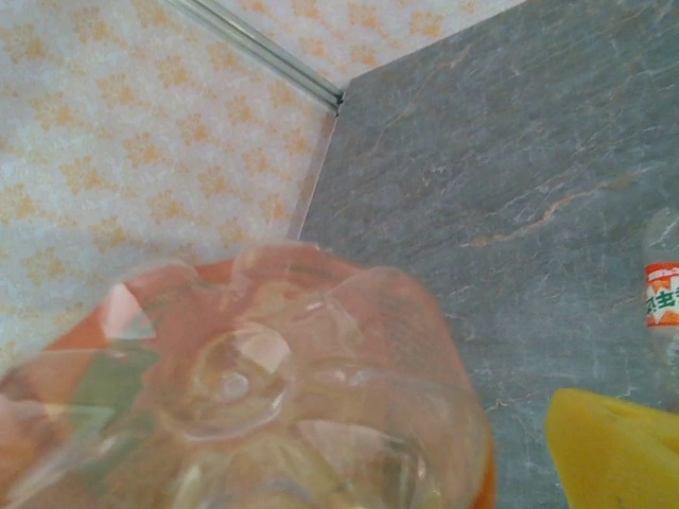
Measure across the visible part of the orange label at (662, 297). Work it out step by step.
True size ≈ 4.0 cm
Opposite edges: (662, 263), (662, 325)
Size in the image = 325 − 263 = 62 px
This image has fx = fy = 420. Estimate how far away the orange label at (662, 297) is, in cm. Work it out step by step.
Distance = focal length × true size ÷ size in the image = 420 × 4.0 ÷ 62 = 27.1 cm
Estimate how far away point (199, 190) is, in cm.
72.4
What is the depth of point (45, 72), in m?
0.586
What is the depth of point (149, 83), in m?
0.664
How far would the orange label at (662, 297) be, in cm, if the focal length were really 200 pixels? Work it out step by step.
Distance = focal length × true size ÷ size in the image = 200 × 4.0 ÷ 62 = 12.9 cm
